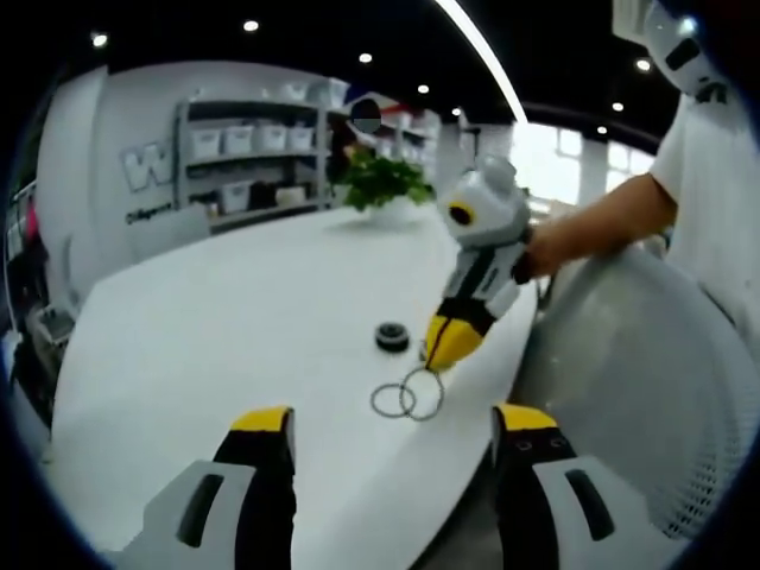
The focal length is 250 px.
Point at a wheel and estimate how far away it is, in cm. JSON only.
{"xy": [392, 336], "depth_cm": 30.5}
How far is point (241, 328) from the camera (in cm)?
33.5
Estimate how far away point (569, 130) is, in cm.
316.6
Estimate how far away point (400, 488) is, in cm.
15.2
